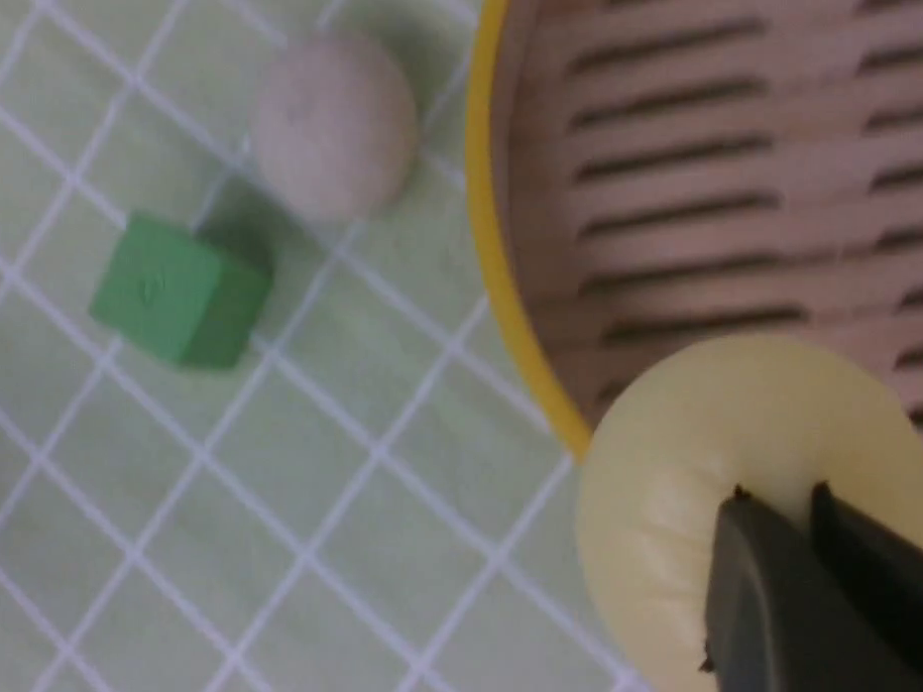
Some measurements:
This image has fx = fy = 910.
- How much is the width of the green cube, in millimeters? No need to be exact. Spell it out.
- Fifty millimetres
